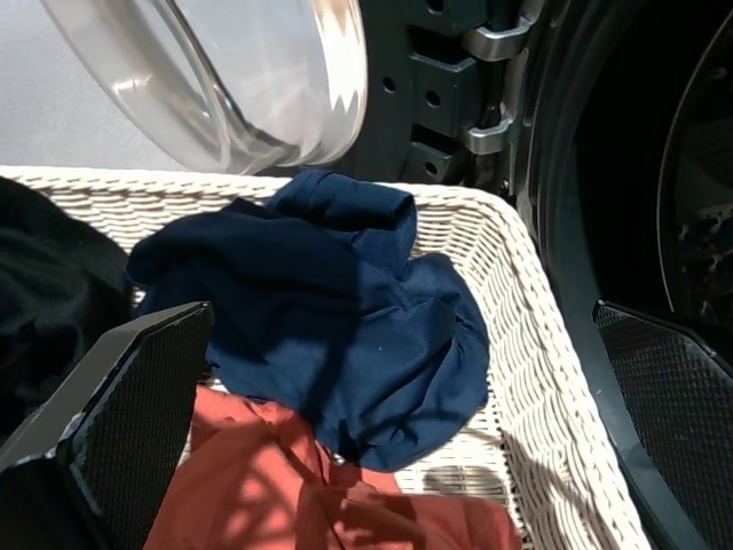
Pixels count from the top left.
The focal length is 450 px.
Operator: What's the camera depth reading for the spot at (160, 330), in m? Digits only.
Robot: 0.083
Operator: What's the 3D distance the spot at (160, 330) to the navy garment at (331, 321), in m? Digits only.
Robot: 0.167
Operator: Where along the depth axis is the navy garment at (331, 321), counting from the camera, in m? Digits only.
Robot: 0.249
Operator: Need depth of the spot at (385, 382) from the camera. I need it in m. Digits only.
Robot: 0.236
